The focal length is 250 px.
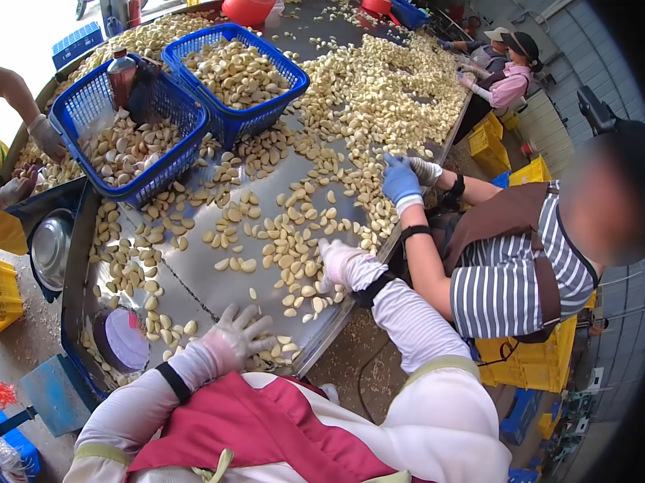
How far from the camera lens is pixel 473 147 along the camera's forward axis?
250.4 centimetres

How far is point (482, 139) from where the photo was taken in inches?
94.17

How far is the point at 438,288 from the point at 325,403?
10.92 inches

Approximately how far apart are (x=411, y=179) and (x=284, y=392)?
49.2 cm

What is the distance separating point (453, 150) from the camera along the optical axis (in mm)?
2402

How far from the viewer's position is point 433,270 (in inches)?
16.58

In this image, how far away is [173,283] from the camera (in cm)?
42.1

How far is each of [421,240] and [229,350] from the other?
41.0 cm

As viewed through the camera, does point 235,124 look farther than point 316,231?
No

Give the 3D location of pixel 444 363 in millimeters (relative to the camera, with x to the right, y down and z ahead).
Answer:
(170, 163, 275)

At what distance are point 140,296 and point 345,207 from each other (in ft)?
1.725

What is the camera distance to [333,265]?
436 mm

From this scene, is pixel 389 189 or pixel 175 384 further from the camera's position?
pixel 389 189

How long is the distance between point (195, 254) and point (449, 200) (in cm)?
65.3

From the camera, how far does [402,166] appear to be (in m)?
0.547

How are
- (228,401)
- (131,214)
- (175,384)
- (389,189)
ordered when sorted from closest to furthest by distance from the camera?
(228,401)
(175,384)
(131,214)
(389,189)

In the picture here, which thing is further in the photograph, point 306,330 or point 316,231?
point 316,231

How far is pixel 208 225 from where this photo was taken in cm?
47.2

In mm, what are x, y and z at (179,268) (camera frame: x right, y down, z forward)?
(-284, 56, 432)

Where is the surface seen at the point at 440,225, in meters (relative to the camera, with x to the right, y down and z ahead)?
(0.287, -0.038, 0.551)

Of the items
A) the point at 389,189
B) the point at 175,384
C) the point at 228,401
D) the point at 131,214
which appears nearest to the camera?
the point at 228,401

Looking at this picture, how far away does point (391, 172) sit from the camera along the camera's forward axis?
54.6cm

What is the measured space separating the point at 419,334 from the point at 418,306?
45 mm
